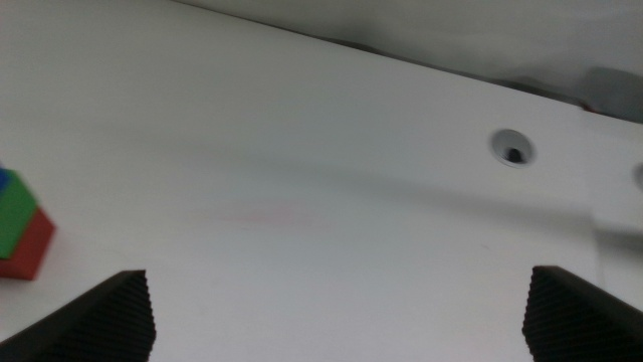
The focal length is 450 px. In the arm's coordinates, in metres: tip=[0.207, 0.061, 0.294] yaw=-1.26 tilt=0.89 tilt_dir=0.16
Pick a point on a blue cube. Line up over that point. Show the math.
Blue cube: at (5, 178)
Spot straight below the gripper: below the picture
Gap right in the picture ≈ -0.196 m
Gap up in the picture ≈ 0.126 m
Picture right, in the arm's axes = (cos(yaw), sin(yaw)) = (cos(-1.26), sin(-1.26)) = (0.306, -0.952)
Picture up, in the arm's axes = (-sin(yaw), cos(yaw)) = (0.952, 0.306)
Move = gap right * picture right + gap up * picture up = -0.196 * (0.306, -0.952) + 0.126 * (0.952, 0.306) = (0.060, 0.225) m
New position = tip + move = (0.207, 0.061) + (0.060, 0.225) = (0.267, 0.286) m
Length of the move = sqrt(0.060^2 + 0.225^2) = 0.233 m
Lined up before moving (within 0.02 m)? 0.233 >= 0.02, so no
